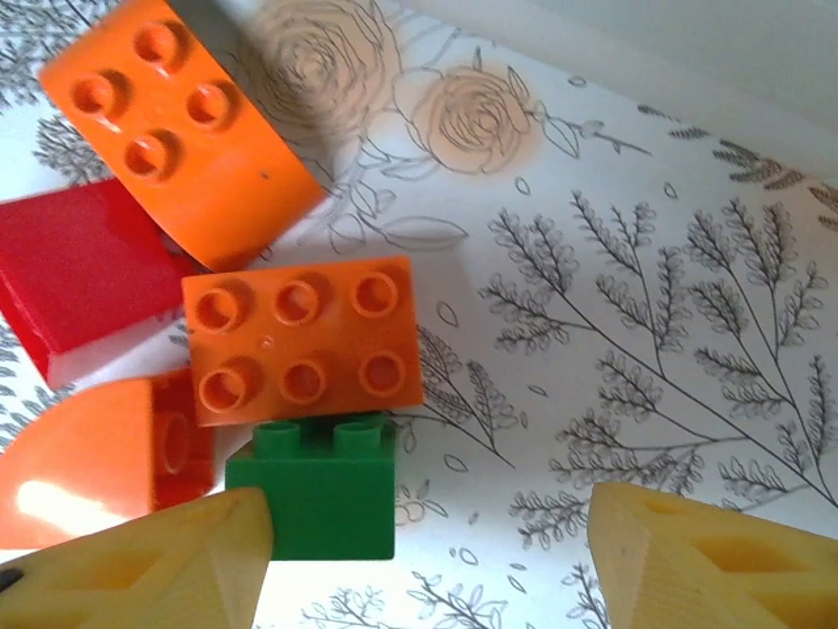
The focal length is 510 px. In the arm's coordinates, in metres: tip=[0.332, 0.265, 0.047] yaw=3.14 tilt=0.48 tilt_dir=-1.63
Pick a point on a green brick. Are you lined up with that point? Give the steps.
Green brick: pixel (316, 492)
Where the gripper would land: (424, 463)
Gap right in the picture ≈ -0.020 m
Gap up in the picture ≈ 0.004 m
Picture right, in the arm's axes = (cos(yaw), sin(yaw)) = (cos(3.14), sin(3.14)) = (-1.000, 0.002)
Picture up, in the arm's axes = (-sin(yaw), cos(yaw)) = (-0.002, -1.000)
Move = gap right × picture right + gap up × picture up = -0.020 × (-1.000, 0.002) + 0.004 × (-0.002, -1.000) = (0.020, -0.004) m
Target = tip + move = (0.332, 0.265) + (0.020, -0.004) = (0.352, 0.261) m
Length of the move = √(0.020² + (-0.004)²) = 0.02040 m
Lined up (within 0.02 m)? 0.02040 ≥ 0.02, so no
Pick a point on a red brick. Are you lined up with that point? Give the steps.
Red brick: pixel (79, 281)
Where the gripper would land: (424, 463)
Gap right in the picture ≈ -0.069 m
Gap up in the picture ≈ 0.045 m
Picture right, in the arm's axes = (cos(yaw), sin(yaw)) = (cos(3.14), sin(3.14)) = (-1.000, 0.002)
Picture up, in the arm's axes = (-sin(yaw), cos(yaw)) = (-0.002, -1.000)
Move = gap right × picture right + gap up × picture up = -0.069 × (-1.000, 0.002) + 0.045 × (-0.002, -1.000) = (0.069, -0.045) m
Target = tip + move = (0.332, 0.265) + (0.069, -0.045) = (0.401, 0.220) m
Length of the move = √(0.069² + (-0.045)²) = 0.082 m
Lined up (within 0.02 m)? 0.082 ≥ 0.02, so no
